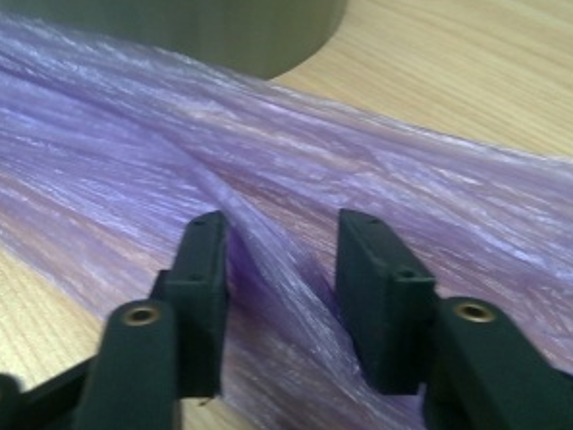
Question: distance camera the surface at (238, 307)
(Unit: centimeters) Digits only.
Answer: 9.1

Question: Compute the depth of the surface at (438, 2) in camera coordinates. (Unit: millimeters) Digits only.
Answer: 198

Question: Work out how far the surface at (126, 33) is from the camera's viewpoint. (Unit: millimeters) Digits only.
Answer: 119

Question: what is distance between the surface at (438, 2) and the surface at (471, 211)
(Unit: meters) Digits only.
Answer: 0.131

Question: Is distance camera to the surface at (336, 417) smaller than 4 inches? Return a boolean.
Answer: True

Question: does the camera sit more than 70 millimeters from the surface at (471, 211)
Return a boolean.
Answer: True

